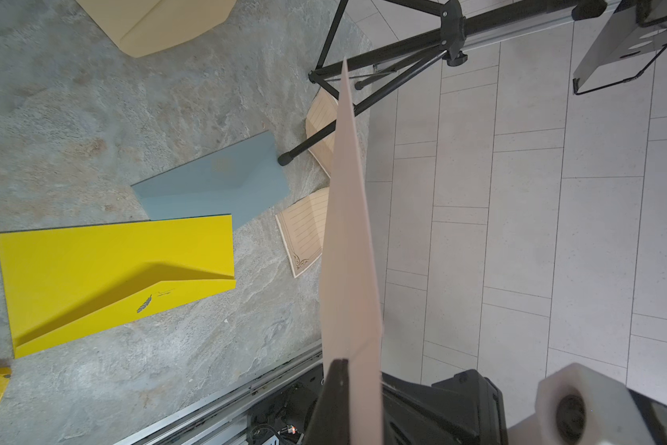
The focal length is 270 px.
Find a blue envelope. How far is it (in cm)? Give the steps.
Location: (220, 179)
Edges: (152, 220), (282, 167)
Size in pixels = √((282 - 152)² + (220 - 167)²) = 140 px
Real size ≈ 20.8 cm
Depth = focal length × real size / size in pixels = 270 × 20.8 / 140 = 40.1 cm
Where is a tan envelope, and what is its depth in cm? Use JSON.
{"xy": [146, 6], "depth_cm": 30.4}
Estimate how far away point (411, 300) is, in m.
0.718
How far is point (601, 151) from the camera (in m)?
0.512
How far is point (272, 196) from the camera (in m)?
0.468
